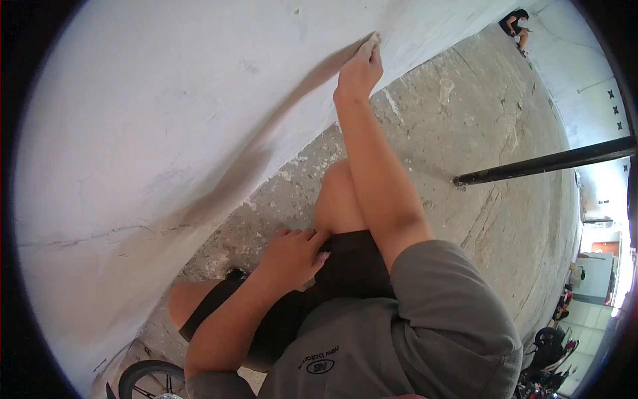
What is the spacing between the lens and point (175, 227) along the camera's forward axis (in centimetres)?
31.7

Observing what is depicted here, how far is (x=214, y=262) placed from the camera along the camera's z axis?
642 millimetres

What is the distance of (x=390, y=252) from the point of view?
29.3 centimetres

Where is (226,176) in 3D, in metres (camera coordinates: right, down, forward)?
(-0.199, -0.050, 0.359)

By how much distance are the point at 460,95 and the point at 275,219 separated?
1.258m

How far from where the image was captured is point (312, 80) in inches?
11.69

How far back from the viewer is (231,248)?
665 mm

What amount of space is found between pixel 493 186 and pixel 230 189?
1.364 m

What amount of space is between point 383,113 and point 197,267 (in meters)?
0.986

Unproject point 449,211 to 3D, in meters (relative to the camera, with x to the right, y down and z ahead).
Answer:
(0.580, 0.044, 0.874)

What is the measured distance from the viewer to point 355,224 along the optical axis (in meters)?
0.349

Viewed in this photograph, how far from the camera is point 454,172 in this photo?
883 mm

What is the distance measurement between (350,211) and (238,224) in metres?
0.484

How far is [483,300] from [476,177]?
784mm

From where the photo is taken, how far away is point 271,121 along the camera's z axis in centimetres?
32.4

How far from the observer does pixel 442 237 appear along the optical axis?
859 mm

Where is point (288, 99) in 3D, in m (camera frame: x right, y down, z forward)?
(-0.066, -0.167, 0.300)
